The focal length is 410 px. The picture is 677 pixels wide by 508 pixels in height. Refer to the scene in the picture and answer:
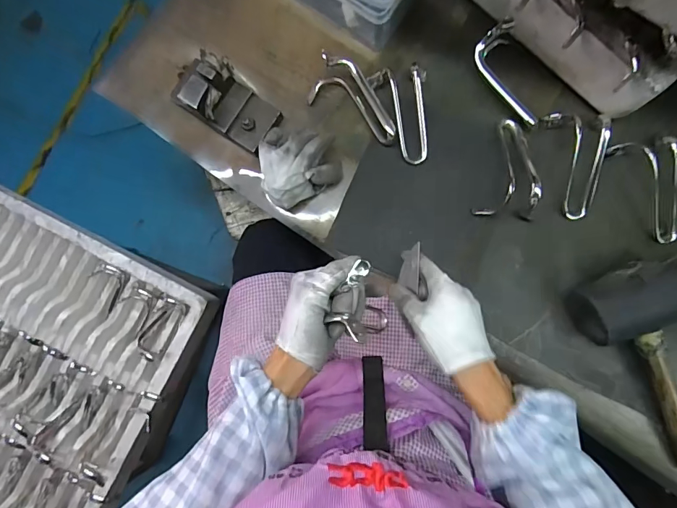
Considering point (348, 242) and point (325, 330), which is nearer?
point (325, 330)

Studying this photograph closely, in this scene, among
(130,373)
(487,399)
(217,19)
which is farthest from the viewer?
(130,373)

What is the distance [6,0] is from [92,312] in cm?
153.6

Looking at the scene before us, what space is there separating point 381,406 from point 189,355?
0.453 metres

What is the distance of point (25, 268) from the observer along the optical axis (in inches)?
31.83

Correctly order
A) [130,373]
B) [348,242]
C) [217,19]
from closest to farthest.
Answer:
[348,242] < [217,19] < [130,373]

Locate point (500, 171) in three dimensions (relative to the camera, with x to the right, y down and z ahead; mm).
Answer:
(190, -97, 486)

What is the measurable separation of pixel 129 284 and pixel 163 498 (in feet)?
1.771

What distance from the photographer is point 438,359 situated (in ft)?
1.232

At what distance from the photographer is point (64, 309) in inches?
30.31

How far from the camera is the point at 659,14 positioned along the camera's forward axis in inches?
14.96

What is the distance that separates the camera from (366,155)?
513 mm

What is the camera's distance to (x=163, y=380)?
737 millimetres

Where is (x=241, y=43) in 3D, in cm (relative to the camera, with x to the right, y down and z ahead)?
(-13.3, -28.7, 56.7)

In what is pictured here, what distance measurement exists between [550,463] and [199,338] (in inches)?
23.88

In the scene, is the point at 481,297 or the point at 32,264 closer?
the point at 481,297

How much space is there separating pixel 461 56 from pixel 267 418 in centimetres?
48.2

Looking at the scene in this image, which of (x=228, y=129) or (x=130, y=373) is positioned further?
(x=130, y=373)

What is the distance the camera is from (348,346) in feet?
1.928

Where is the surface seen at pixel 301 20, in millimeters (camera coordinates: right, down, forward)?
(-50, -316, 562)

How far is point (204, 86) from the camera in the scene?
1.544 ft

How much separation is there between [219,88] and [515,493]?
515mm

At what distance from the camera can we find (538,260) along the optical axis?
0.499 metres
